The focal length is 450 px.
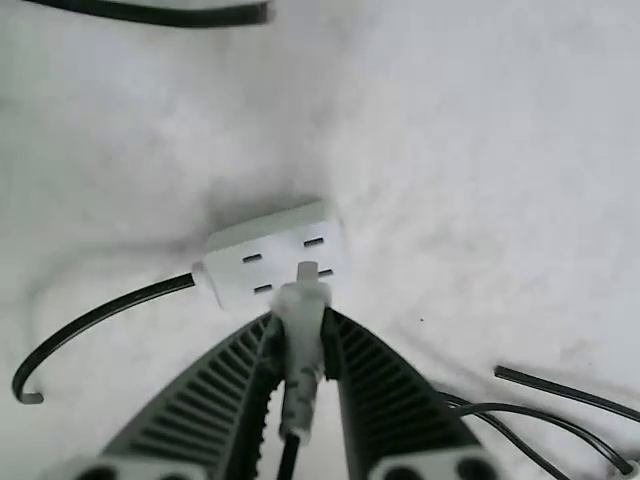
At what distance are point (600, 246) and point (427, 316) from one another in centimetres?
6.5

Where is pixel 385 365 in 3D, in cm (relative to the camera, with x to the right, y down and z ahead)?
(1.7, 2.9, 10.1)

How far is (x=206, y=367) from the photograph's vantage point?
0.100 metres

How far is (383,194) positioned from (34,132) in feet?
0.394

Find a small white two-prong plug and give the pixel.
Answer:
[301,301]

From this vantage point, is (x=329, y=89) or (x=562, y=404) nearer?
(x=329, y=89)

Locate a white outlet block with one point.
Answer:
(255, 262)

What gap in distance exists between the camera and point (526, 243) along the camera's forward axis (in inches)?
6.32

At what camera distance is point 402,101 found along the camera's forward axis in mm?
140

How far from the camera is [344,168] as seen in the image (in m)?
0.152

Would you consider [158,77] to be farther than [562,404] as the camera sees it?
No

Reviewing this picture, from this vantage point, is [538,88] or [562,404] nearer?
[538,88]

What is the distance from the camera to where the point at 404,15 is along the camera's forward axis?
5.07 inches

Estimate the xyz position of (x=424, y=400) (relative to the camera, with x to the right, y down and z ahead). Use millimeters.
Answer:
(23, 33, 91)

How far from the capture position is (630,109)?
0.137 m

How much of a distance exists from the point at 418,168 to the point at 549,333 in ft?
0.290

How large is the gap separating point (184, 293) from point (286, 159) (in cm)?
7.1

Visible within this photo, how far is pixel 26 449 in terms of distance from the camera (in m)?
0.239

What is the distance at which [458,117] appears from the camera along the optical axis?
14.1cm
